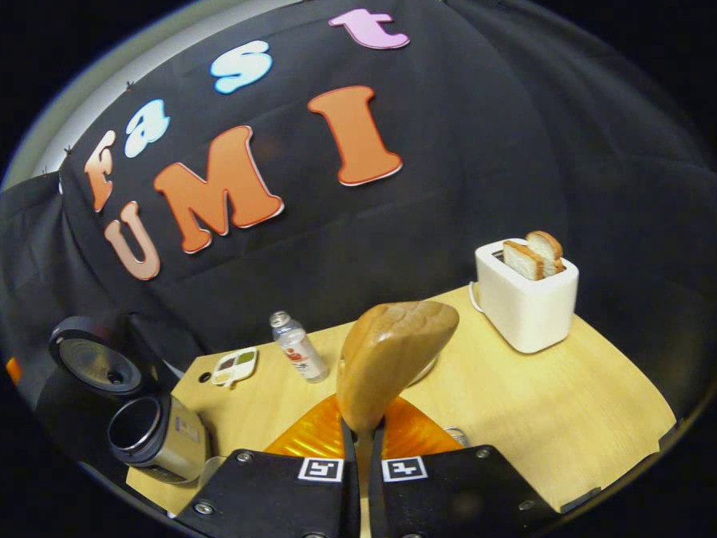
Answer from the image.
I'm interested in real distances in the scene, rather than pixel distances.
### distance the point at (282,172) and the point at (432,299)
The 3D distance between the point at (282,172) and the point at (432,299) comes to 56.1 centimetres.

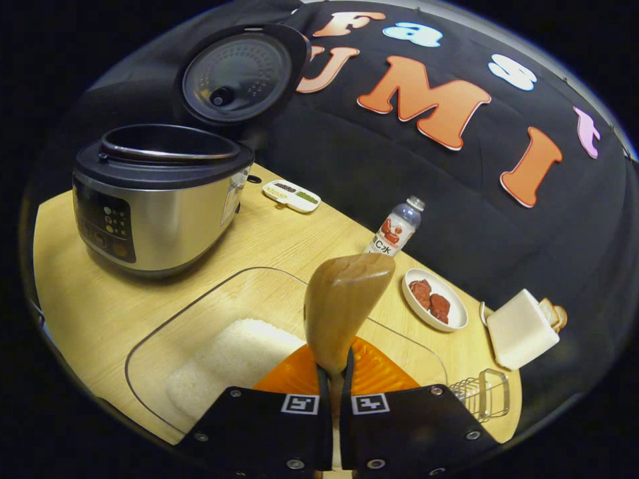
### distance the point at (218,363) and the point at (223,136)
The 3D distance between the point at (218,363) and the point at (223,136) comes to 34.8 centimetres.

